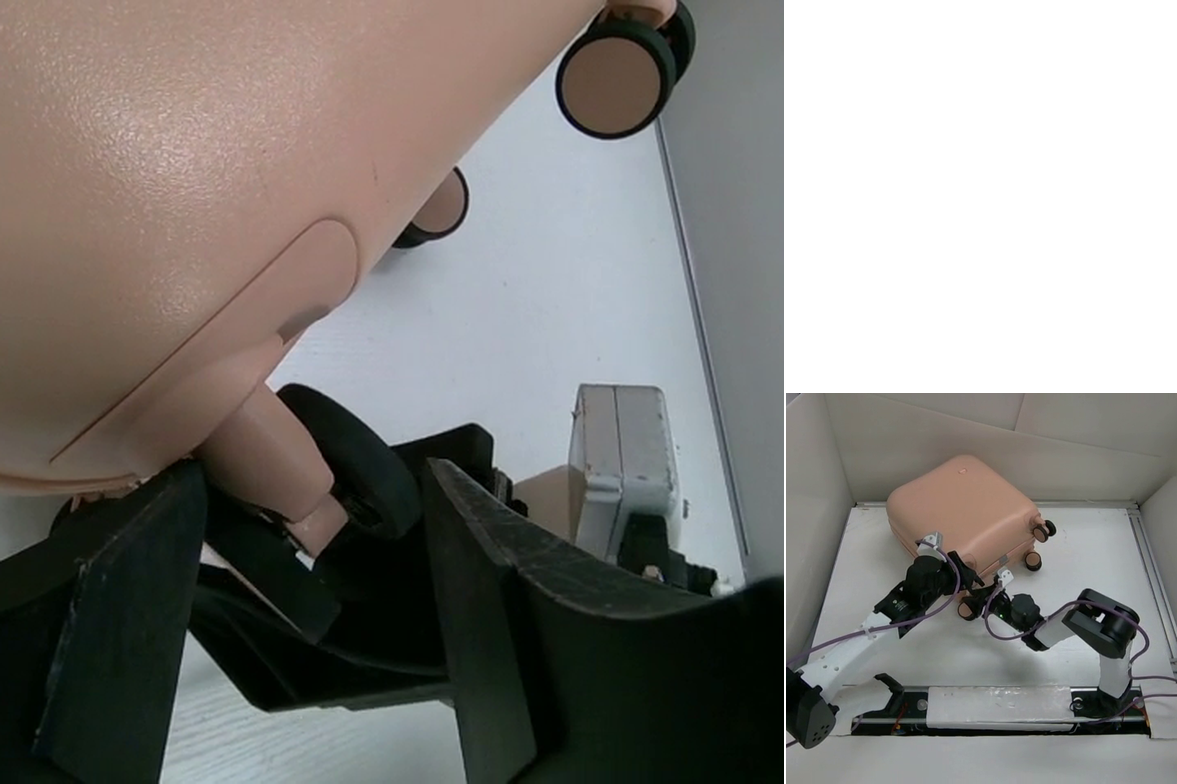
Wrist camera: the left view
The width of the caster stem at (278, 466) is 2.0 centimetres.
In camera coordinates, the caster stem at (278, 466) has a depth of 15.0 centimetres.
